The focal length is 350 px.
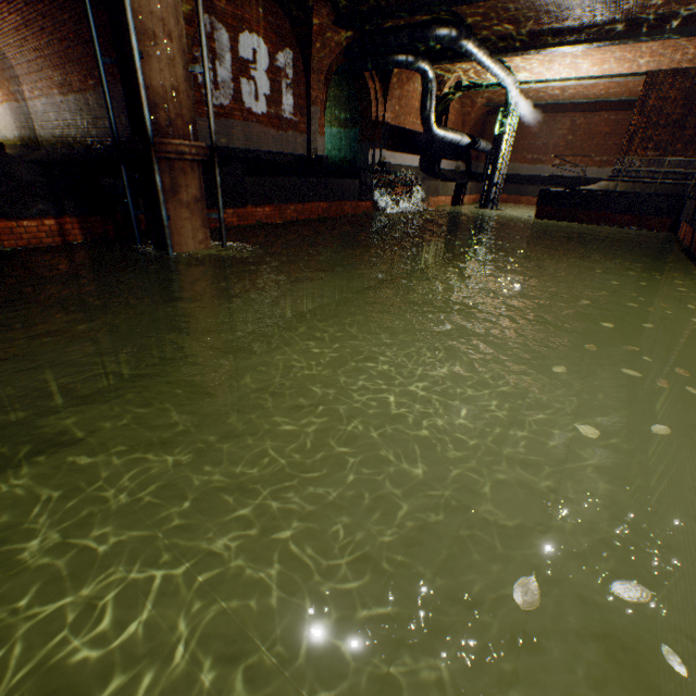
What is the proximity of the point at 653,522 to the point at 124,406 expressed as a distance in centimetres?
991

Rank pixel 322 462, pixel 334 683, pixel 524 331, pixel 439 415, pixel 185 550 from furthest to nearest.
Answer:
pixel 524 331 → pixel 439 415 → pixel 322 462 → pixel 185 550 → pixel 334 683

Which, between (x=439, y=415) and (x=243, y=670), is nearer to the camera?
(x=243, y=670)

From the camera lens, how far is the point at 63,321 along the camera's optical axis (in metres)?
6.67

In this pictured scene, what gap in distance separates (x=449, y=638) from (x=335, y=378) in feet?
21.6

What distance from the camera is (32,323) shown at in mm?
6297

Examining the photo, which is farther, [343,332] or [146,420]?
[343,332]

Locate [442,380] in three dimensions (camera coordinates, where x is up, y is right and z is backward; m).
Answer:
(-1.00, 2.92, -10.82)

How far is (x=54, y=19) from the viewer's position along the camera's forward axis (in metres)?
10.2

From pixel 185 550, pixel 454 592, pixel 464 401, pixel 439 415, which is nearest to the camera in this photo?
pixel 454 592

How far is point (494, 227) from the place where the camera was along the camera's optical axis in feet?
85.9

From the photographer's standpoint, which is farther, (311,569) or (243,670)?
(311,569)

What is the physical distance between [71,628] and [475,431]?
26.4 ft

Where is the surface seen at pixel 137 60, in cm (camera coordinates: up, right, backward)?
(388, -284, -470)

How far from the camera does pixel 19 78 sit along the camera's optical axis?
14000 millimetres

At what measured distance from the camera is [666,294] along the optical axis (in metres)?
10.5

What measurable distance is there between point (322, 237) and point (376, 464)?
7.81 m

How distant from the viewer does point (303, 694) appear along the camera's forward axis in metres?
4.05

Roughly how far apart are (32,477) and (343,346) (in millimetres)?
8154

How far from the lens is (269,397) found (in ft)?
29.5

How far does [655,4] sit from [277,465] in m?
15.4

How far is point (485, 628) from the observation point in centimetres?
458

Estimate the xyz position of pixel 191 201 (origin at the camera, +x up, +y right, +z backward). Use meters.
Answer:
(2.50, -2.66, -5.94)
